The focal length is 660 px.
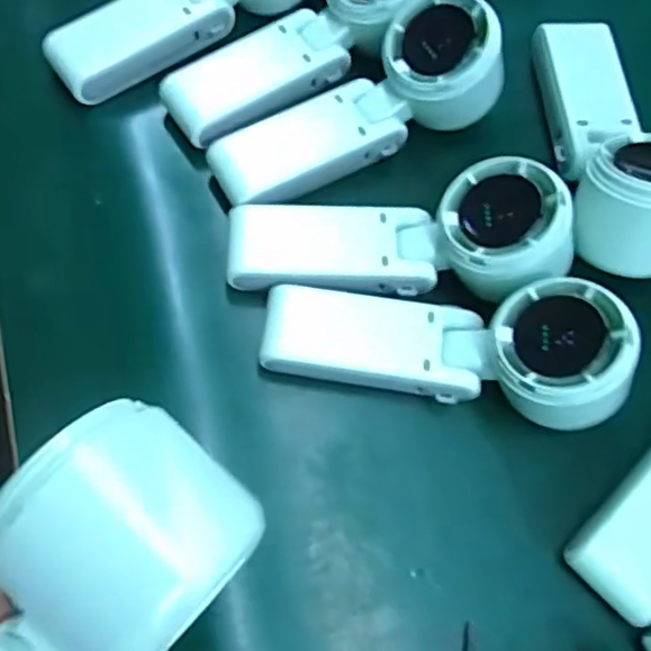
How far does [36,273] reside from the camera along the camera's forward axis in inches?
13.43

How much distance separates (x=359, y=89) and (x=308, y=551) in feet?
0.796

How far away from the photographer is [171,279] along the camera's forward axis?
0.338m

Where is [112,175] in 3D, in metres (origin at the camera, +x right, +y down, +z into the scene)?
(-0.115, -0.081, 0.355)

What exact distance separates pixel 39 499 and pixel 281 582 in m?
0.168

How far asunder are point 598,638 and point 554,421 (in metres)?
0.095

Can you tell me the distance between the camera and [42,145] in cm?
36.9

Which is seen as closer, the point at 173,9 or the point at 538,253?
the point at 538,253

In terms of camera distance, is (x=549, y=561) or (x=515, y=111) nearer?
(x=549, y=561)

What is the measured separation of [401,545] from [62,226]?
0.236 metres

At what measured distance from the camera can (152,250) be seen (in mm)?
341

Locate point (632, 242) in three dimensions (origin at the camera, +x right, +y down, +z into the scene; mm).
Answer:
(146, -39, 327)

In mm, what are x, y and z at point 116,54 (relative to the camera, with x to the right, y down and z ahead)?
(-114, -147, 360)

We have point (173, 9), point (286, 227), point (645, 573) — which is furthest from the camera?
point (173, 9)

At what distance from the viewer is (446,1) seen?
34.7cm

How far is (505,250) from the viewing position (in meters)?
0.300

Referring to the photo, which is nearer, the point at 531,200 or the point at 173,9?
the point at 531,200

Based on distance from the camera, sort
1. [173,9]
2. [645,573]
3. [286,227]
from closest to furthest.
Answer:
1. [645,573]
2. [286,227]
3. [173,9]

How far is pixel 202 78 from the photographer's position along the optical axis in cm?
36.6

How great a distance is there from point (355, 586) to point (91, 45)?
314mm

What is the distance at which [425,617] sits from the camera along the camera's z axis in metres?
0.291

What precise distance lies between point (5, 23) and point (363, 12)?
210 millimetres

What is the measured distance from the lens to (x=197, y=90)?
36.2 centimetres
